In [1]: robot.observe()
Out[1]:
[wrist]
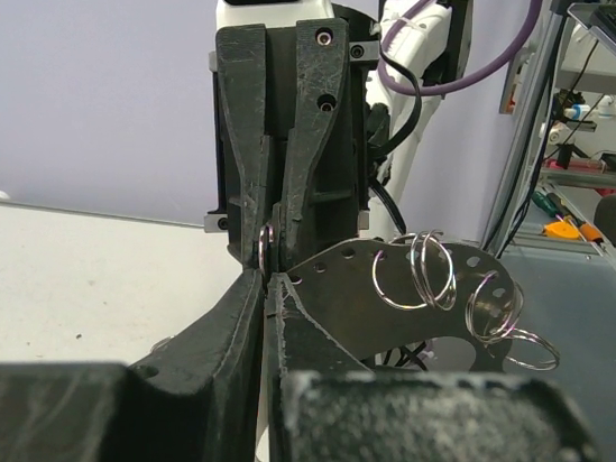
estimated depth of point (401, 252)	161 millimetres.
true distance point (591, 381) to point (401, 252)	585 millimetres.
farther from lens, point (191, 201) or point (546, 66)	Point (191, 201).
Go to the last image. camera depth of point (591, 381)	616 millimetres.
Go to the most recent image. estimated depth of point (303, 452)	31 millimetres.
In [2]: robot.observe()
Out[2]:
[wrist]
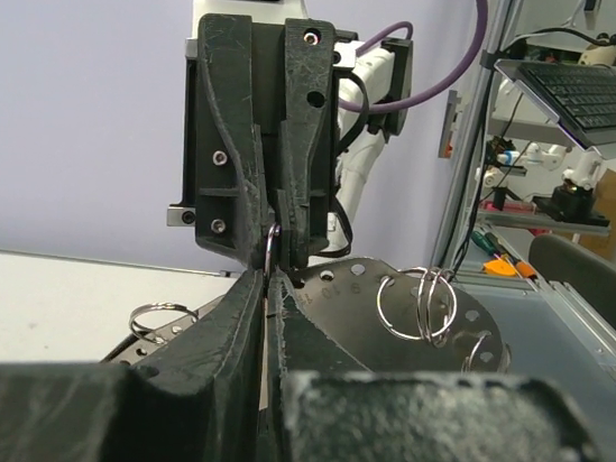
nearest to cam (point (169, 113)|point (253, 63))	Point (253, 63).
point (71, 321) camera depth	668 millimetres.
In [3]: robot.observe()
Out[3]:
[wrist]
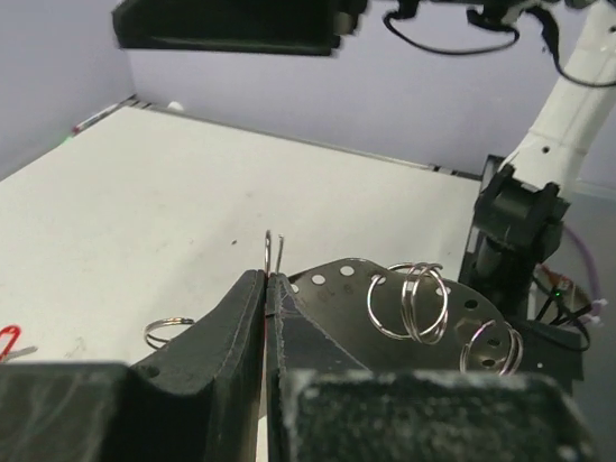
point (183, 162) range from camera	809 millimetres.
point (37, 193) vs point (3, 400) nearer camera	Point (3, 400).
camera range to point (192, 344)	88 millimetres.
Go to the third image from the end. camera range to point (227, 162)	220 millimetres.
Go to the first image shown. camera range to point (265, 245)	155 millimetres.
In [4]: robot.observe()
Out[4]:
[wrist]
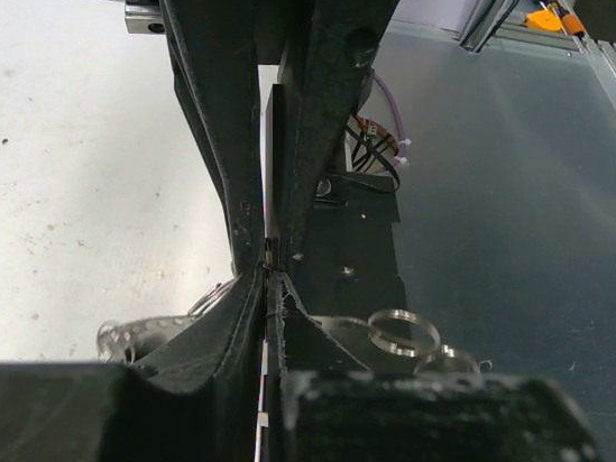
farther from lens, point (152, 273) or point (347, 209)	Point (347, 209).
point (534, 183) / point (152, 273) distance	469 millimetres.
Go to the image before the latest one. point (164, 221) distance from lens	683 millimetres.
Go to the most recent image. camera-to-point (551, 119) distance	702 millimetres.
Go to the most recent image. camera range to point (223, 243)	472 millimetres.
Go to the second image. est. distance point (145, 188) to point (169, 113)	141 millimetres.
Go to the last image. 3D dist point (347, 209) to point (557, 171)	305 millimetres.
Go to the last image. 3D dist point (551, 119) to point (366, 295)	434 millimetres.
